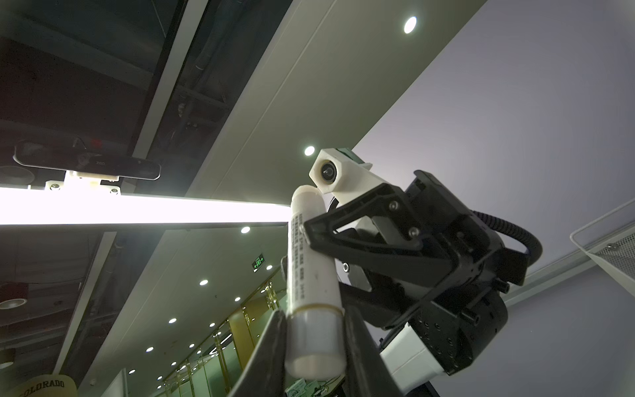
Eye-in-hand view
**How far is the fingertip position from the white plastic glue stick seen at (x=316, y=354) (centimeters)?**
about 2.7 cm

